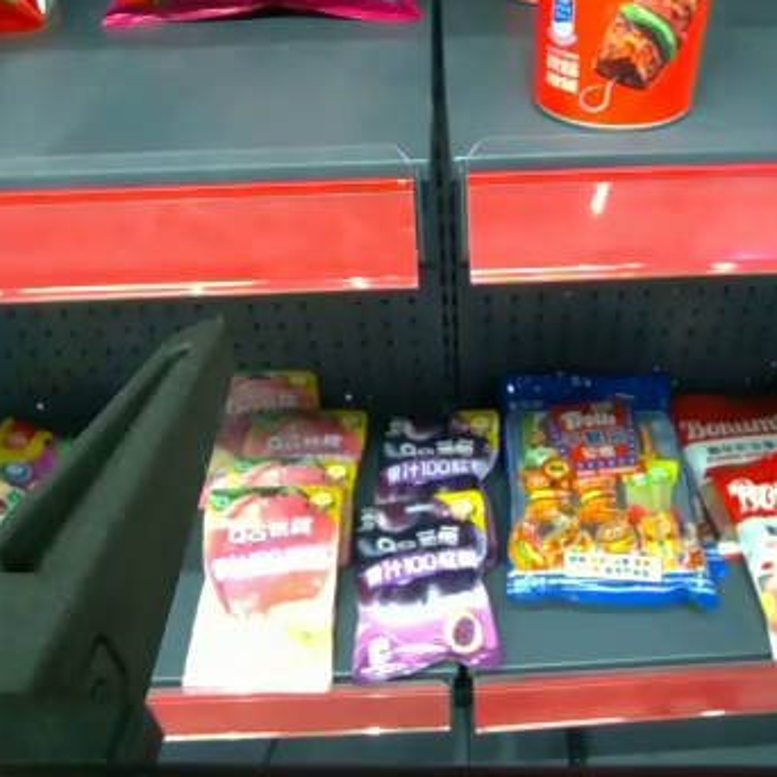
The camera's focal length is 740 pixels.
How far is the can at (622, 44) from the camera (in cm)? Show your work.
Actual span ≈ 6.3 cm
Edge pixels: (537, 44), (700, 44)
Span in pixels = 700 - 537 = 163 px
Depth = focal length × actual span / span in pixels = 740 × 6.3 / 163 = 28.6 cm
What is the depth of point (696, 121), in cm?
29.7
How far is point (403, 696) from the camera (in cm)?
55.3
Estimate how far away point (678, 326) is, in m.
0.735
